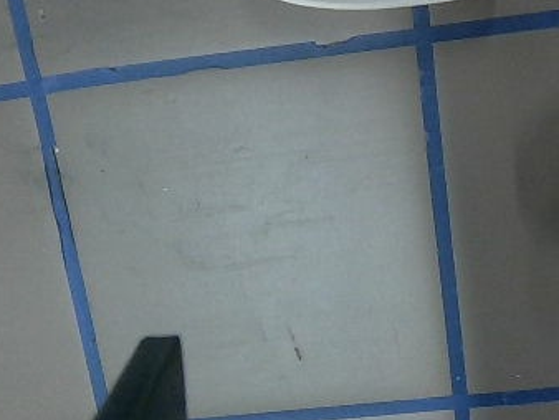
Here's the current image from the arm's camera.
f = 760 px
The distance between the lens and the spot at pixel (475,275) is 18 in.
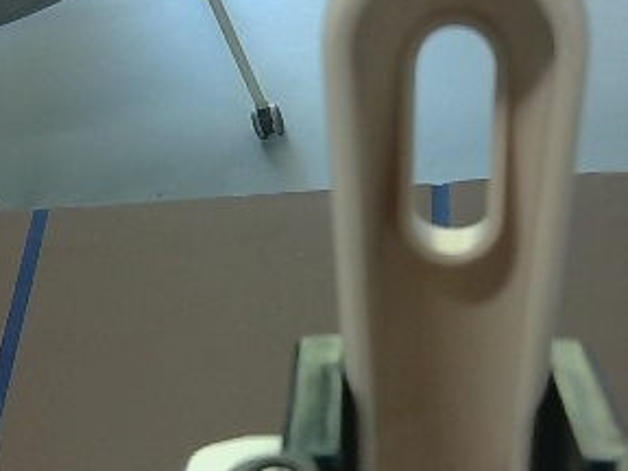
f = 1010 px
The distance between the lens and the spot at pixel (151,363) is 21 in.
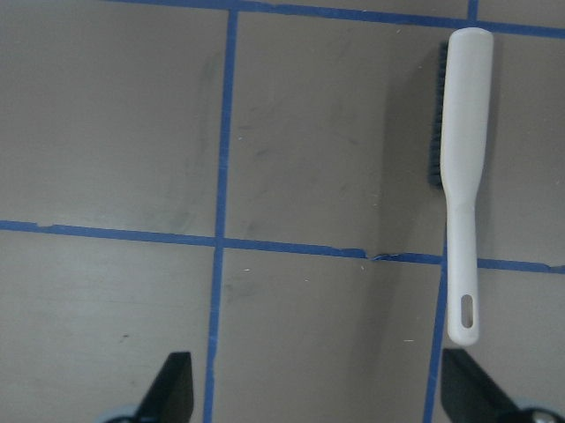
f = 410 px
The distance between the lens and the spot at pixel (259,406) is 17 in.
